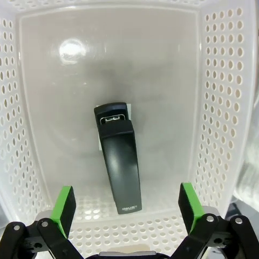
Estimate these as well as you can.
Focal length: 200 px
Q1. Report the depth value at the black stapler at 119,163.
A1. 6.7 inches

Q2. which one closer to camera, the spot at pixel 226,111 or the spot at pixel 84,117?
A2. The spot at pixel 226,111

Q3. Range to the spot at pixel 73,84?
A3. 6.9 inches

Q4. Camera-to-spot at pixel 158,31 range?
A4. 6.7 inches

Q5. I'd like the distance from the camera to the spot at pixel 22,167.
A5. 6.8 inches

